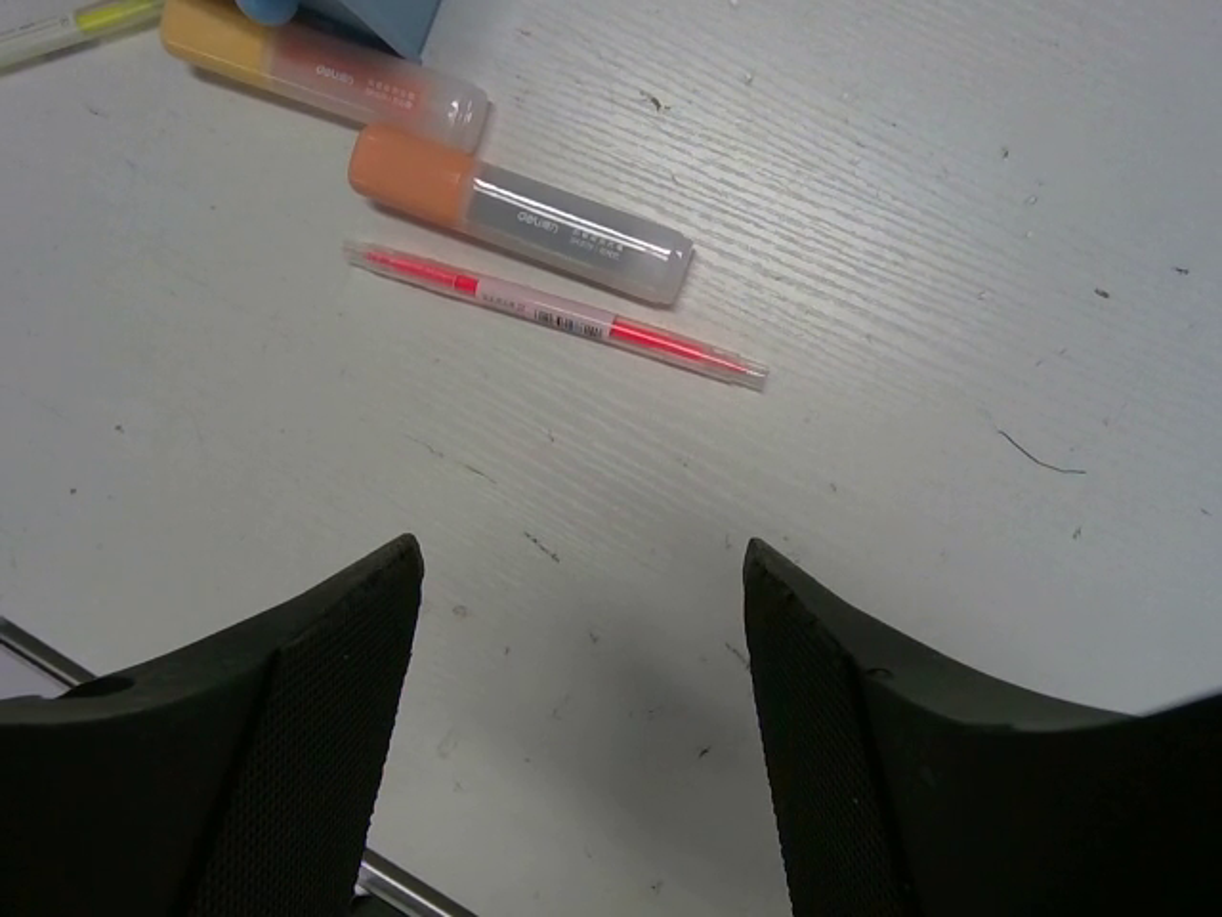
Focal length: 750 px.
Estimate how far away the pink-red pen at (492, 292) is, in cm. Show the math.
Actual span: about 15.3 cm
Edge pixels: (344, 246), (767, 378)
Apparent span = sqrt((767 - 344)^2 + (378 - 246)^2) = 443 px
Distance = focal length * actual span / apparent span = 750 * 15.3 / 443 = 25.9 cm
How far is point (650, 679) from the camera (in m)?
0.263
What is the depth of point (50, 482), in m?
0.302
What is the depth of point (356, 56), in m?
0.246
